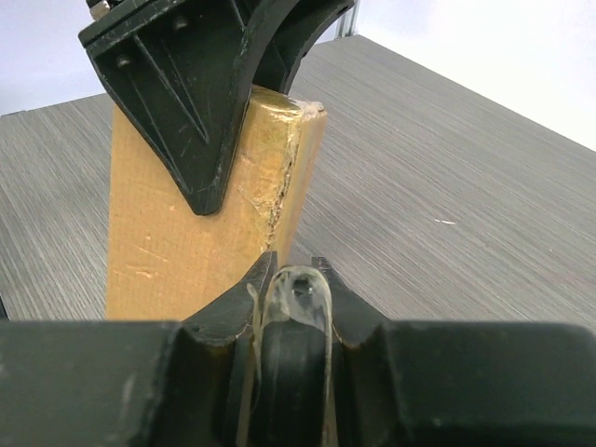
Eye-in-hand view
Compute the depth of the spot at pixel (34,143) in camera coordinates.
0.402 meters

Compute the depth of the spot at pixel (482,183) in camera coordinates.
0.447 meters

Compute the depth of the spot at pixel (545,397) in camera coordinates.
0.030 meters

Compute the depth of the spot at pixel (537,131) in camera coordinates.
0.555 meters

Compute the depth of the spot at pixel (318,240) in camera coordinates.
0.353 meters

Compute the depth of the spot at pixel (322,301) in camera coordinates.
0.094 meters

